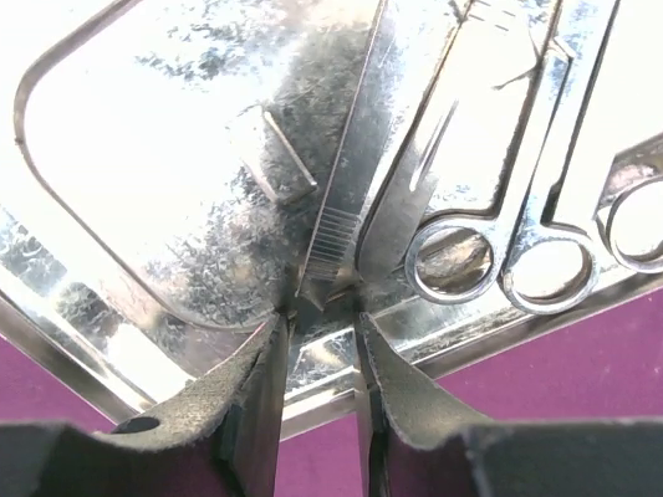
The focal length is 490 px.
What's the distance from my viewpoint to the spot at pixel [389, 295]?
5.6 inches

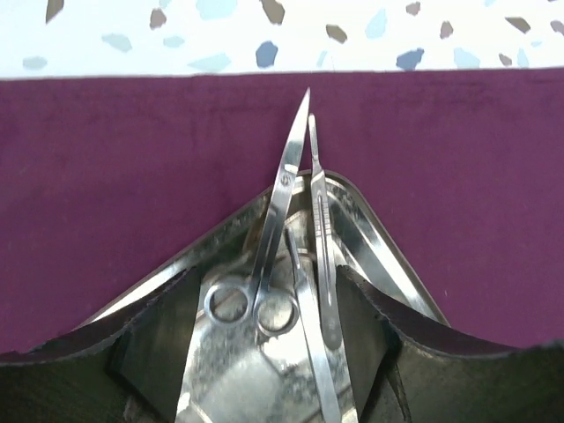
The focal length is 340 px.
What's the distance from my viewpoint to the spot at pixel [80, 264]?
7.2 inches

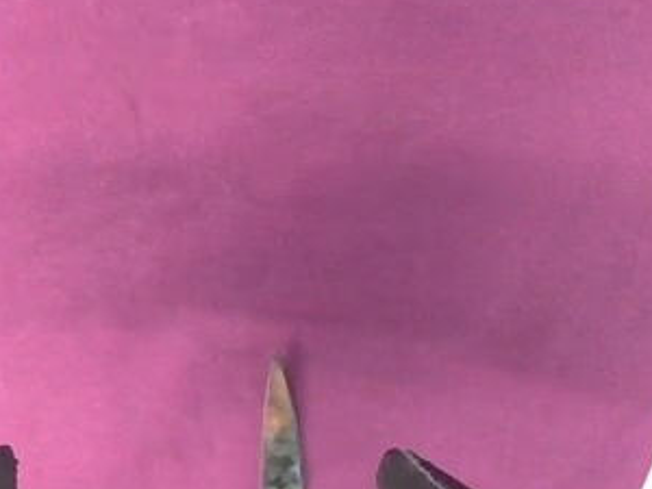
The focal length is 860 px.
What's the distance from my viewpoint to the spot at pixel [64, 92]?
6.5 inches

